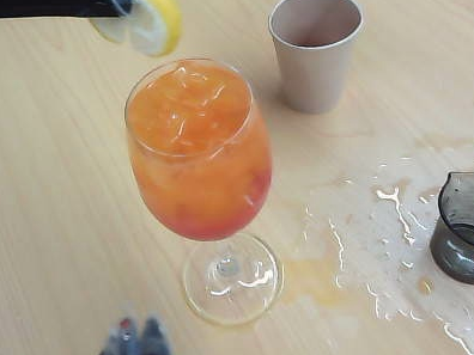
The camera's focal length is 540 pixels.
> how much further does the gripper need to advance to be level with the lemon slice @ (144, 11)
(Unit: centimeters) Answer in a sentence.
The approach depth from the fingertips to the lemon slice @ (144, 11) is about 16.5 centimeters.
